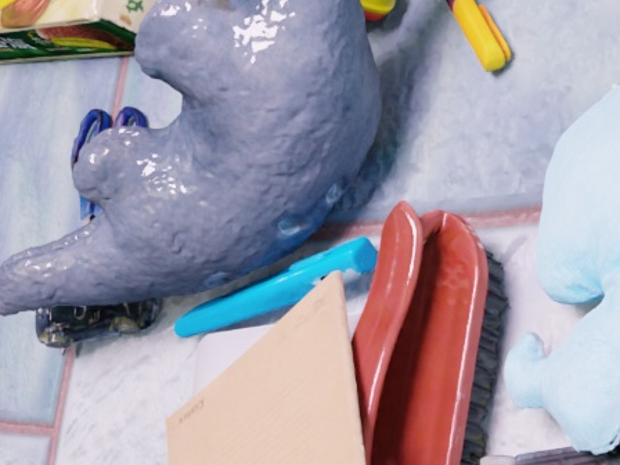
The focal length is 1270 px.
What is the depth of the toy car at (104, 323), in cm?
79.2
